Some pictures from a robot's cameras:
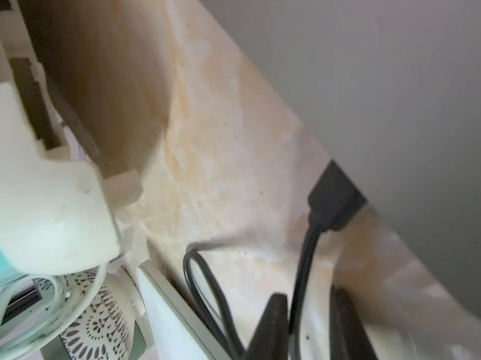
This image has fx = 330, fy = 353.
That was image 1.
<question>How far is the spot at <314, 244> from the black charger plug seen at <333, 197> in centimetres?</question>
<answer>Roughly 2.0 centimeters</answer>
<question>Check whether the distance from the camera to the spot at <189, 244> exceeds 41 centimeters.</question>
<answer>No</answer>
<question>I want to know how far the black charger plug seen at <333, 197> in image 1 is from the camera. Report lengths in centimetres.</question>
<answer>Roughly 7.7 centimeters</answer>
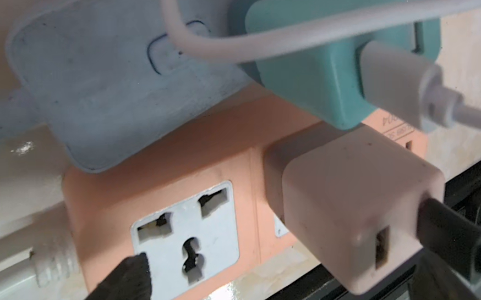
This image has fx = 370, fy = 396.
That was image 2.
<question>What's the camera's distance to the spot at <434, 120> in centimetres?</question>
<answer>Roughly 6.5 centimeters</answer>
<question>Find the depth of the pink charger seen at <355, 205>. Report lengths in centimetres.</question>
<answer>Roughly 10.3 centimeters</answer>
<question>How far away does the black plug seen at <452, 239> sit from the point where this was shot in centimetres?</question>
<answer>Roughly 10.0 centimeters</answer>
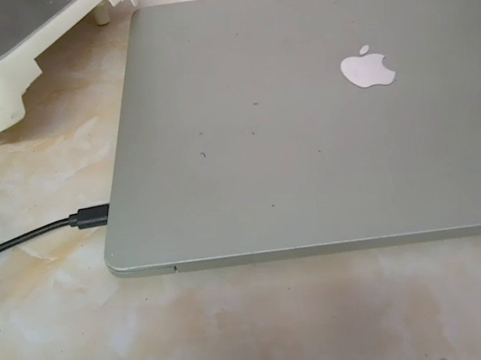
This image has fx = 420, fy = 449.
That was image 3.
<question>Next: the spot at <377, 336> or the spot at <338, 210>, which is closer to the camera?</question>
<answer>The spot at <377, 336></answer>
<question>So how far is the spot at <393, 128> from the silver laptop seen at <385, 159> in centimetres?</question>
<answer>Roughly 2.5 centimeters</answer>
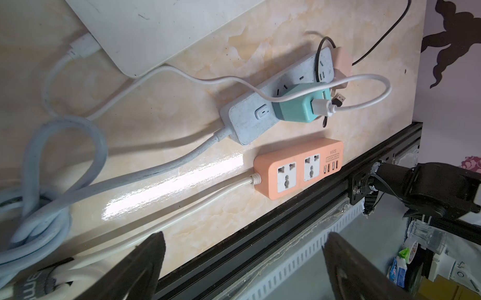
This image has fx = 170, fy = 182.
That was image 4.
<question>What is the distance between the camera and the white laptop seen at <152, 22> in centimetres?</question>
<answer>Roughly 13.7 centimeters</answer>
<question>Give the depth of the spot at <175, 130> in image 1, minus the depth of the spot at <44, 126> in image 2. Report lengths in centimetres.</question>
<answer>2.3 centimeters</answer>
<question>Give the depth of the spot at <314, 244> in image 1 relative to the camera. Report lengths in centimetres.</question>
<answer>Roughly 9.3 centimeters</answer>
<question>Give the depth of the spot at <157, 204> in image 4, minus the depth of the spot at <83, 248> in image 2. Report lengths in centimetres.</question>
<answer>6.8 centimeters</answer>
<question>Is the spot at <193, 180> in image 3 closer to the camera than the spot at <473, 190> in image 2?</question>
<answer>Yes</answer>
